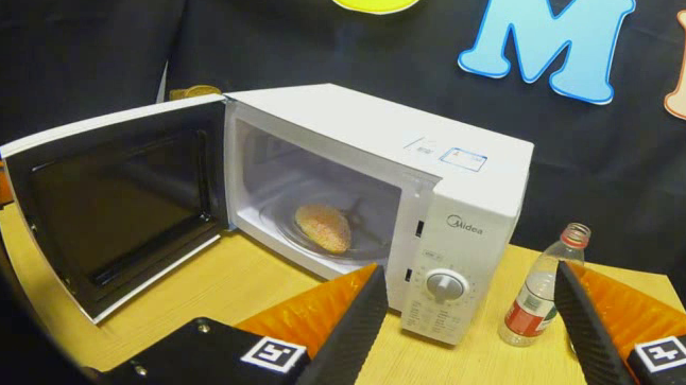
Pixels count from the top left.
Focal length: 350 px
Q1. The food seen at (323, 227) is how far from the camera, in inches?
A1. Around 19.5 inches.

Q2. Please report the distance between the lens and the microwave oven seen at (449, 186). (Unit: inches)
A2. Around 11.8 inches.

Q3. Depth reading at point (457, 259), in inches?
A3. Around 12.4 inches.

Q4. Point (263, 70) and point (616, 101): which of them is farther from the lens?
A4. Point (263, 70).

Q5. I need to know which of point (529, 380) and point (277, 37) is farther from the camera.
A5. Point (277, 37).

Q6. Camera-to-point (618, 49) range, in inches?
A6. Around 18.9 inches.

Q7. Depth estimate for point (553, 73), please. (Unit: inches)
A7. Around 22.4 inches.

